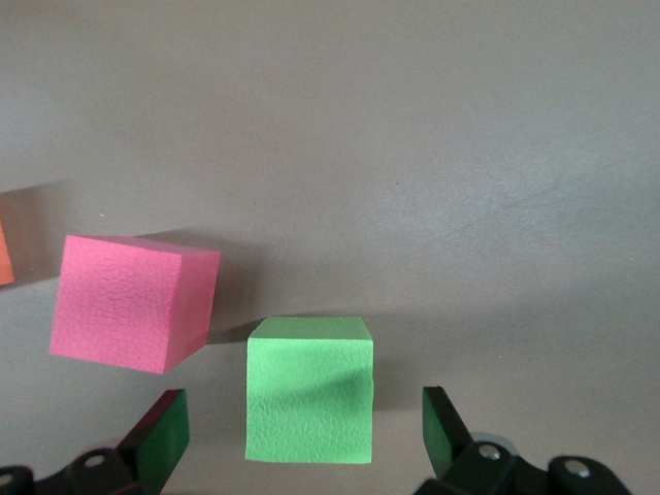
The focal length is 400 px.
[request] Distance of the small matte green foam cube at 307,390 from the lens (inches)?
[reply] 7.5 in.
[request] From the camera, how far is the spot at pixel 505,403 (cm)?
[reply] 24.5 cm.
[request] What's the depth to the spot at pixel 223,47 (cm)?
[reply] 25.2 cm.
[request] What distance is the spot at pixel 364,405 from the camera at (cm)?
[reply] 18.9 cm.
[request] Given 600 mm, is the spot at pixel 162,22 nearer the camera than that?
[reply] Yes.
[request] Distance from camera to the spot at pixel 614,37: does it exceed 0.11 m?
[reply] Yes.
